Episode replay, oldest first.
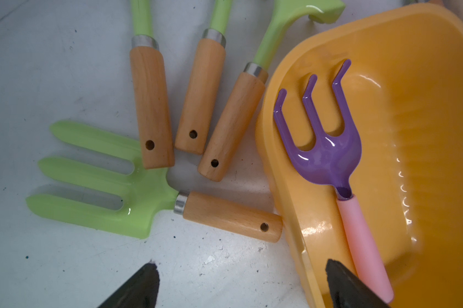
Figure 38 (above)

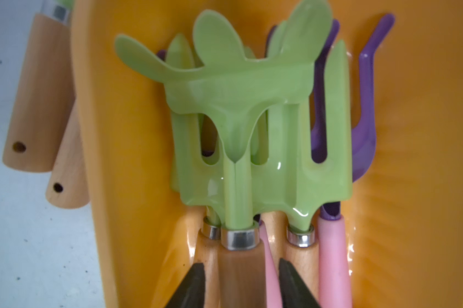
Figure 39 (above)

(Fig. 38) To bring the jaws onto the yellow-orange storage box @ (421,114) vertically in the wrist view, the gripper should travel 5.2 centimeters up.
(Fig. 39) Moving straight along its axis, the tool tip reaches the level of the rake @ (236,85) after 2.0 centimeters.
